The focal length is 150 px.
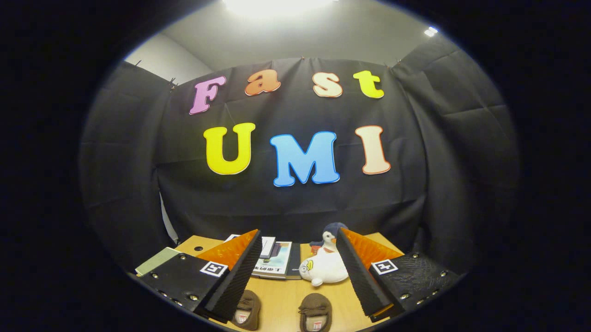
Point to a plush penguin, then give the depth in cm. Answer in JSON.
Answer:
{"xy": [325, 263], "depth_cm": 39.9}

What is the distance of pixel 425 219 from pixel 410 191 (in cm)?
22.3

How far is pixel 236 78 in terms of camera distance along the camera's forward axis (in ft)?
2.569

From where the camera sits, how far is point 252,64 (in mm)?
783

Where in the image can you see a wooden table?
(281,295)

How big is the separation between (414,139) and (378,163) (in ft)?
0.984

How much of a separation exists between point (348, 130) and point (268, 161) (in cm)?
47.2

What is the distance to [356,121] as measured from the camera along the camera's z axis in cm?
77.2

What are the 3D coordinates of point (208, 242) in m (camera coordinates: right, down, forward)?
(-0.539, 0.475, 0.672)

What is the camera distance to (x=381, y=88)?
0.762 meters

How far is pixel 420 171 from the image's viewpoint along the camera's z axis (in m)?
0.672

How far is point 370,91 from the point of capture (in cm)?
77.0

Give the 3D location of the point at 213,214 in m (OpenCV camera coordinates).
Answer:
(-0.539, 0.301, 0.786)

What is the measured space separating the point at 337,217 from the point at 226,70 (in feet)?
4.523

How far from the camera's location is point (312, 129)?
0.780 m

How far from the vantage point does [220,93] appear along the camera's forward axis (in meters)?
0.783
